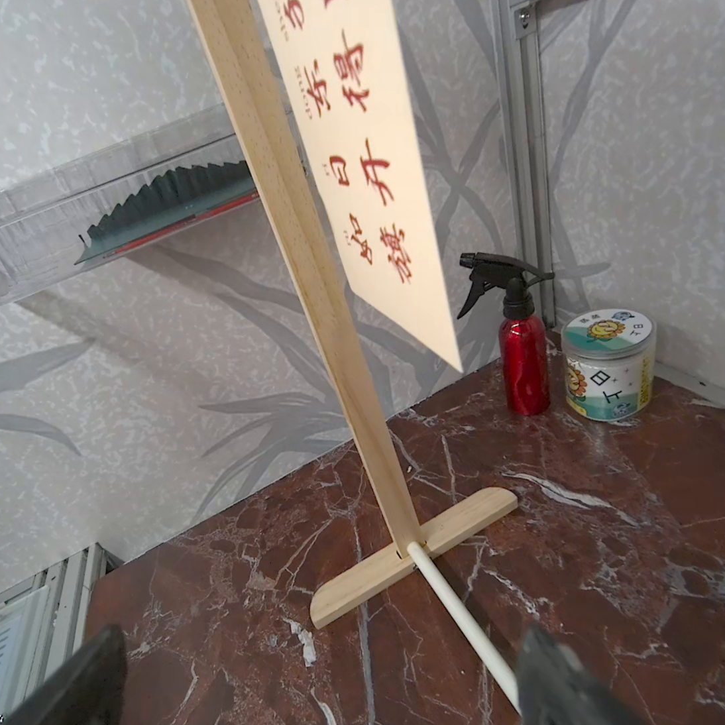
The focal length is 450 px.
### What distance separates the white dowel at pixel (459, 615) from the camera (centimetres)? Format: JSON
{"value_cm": 36}

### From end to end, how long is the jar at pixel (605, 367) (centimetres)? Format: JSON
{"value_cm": 11}

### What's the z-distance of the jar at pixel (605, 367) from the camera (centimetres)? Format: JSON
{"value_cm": 45}

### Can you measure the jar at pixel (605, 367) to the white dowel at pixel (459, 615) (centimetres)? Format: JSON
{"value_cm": 28}

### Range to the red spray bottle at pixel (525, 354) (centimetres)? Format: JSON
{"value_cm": 49}

